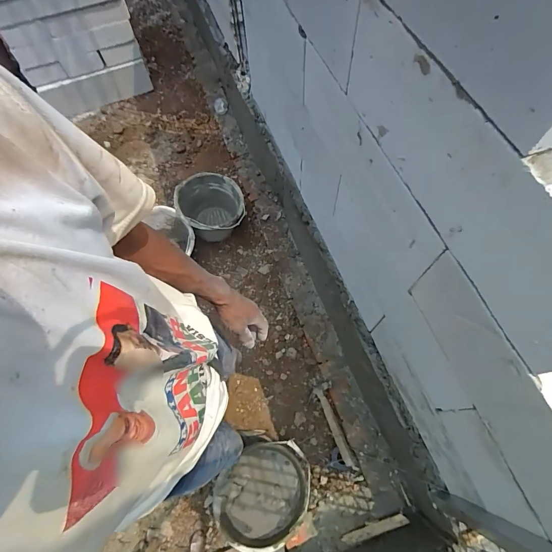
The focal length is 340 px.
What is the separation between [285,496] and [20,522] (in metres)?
1.116

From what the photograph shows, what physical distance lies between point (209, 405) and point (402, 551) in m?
1.051

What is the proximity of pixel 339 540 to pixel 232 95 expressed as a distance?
86.72 inches

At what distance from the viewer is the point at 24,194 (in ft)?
0.697

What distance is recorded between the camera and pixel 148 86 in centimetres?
229.9

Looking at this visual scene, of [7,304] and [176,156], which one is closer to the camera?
[7,304]

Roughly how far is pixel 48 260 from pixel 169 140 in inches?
82.36

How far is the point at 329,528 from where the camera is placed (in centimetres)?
119.0

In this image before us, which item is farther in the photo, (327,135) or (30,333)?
(327,135)

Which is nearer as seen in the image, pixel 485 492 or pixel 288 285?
pixel 485 492

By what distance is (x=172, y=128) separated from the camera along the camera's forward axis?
2.138 metres

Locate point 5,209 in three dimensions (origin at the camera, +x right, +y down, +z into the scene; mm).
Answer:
(-154, -38, 194)

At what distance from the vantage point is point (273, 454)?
1166 mm

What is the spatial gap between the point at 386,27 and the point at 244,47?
133.3 cm

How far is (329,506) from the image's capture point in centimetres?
122.7

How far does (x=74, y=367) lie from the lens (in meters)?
0.237

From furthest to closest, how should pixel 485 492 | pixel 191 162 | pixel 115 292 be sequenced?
1. pixel 191 162
2. pixel 485 492
3. pixel 115 292

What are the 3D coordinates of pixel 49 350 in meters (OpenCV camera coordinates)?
(-0.142, 0.047, 0.214)

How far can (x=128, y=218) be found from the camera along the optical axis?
366 millimetres

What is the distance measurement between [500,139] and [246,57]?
1601mm

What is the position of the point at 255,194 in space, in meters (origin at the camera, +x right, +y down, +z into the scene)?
(-0.111, -0.434, 1.800)

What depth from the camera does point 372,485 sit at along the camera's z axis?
124.4cm

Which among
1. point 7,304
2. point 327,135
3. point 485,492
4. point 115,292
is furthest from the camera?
point 327,135
